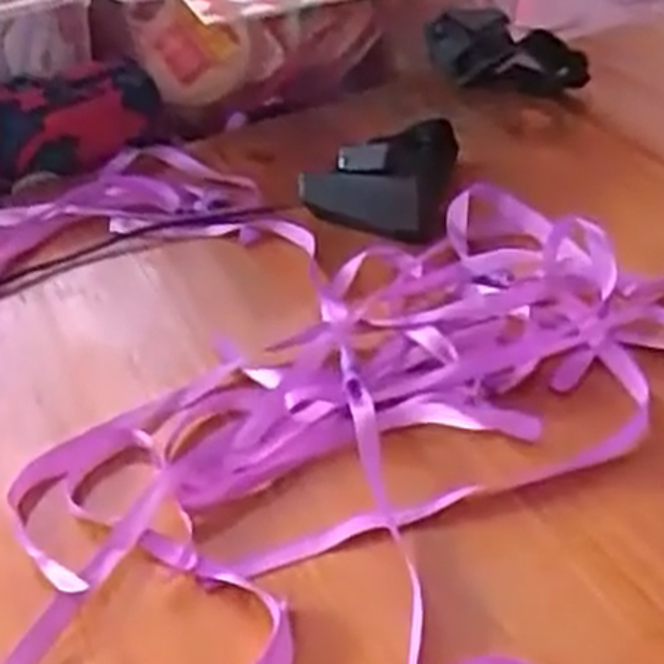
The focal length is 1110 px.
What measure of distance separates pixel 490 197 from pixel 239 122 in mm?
214

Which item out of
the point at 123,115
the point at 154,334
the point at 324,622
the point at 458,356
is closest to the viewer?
the point at 324,622

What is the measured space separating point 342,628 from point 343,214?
0.266 meters

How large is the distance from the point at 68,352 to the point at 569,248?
245mm

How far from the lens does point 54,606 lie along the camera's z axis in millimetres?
392

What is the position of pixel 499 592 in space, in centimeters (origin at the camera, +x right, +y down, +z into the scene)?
(5.9, 9.2, 38.9)

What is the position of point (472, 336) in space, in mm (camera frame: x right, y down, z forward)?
(61, 2, 487)

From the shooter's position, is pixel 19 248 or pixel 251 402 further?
pixel 19 248

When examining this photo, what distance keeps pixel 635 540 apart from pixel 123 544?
19.0 cm

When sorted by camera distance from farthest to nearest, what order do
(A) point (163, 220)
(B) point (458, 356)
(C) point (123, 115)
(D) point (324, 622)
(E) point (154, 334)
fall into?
1. (C) point (123, 115)
2. (A) point (163, 220)
3. (E) point (154, 334)
4. (B) point (458, 356)
5. (D) point (324, 622)

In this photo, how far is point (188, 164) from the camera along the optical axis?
68.6cm

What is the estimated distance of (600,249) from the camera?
511mm

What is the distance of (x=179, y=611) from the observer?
15.78 inches

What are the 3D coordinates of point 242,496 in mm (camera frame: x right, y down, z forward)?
(-36, 65, 438)

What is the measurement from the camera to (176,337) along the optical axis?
0.531m

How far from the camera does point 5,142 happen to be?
663 millimetres

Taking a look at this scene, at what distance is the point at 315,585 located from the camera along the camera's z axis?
39.9 centimetres

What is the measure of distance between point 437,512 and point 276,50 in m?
0.435

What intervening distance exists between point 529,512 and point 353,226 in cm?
22.1

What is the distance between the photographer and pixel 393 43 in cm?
83.9

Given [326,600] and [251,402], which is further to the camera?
[251,402]

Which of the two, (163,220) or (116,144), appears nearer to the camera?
(163,220)

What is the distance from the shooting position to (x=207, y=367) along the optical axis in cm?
51.1
